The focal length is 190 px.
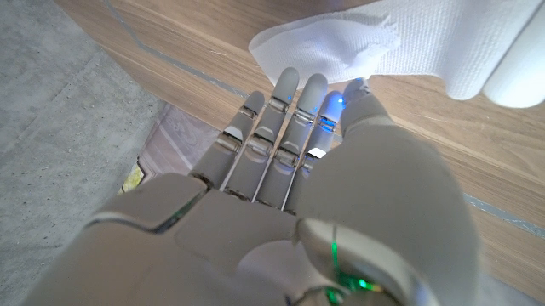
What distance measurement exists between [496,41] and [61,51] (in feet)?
2.194

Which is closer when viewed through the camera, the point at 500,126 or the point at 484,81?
the point at 484,81

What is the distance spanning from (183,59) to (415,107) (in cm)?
31.2

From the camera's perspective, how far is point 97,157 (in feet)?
1.854

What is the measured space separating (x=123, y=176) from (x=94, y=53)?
1.234 feet

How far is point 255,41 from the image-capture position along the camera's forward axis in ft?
0.612

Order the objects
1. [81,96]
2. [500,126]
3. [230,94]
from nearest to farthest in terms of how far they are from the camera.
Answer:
[500,126], [230,94], [81,96]

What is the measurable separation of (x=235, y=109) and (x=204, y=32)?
152 mm

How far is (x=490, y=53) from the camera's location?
0.315ft

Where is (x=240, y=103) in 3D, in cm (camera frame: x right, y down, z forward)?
(-6.1, -9.0, 32.6)

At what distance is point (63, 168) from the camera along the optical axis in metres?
0.501

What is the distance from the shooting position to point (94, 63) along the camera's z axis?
46.5 cm

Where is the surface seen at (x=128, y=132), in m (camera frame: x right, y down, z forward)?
(-0.481, -0.083, 0.616)

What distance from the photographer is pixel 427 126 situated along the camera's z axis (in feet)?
0.552

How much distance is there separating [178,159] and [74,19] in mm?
334

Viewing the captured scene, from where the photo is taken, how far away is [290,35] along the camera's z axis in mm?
161

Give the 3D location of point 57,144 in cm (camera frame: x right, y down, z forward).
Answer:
(-53.9, -3.6, 46.7)

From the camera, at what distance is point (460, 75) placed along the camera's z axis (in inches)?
4.37

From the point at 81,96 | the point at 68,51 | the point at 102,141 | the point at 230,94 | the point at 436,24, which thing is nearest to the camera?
the point at 436,24

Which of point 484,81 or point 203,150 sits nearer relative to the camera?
point 484,81

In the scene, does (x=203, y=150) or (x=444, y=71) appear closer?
(x=444, y=71)

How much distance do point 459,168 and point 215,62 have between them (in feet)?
1.001

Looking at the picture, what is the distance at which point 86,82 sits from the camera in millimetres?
466
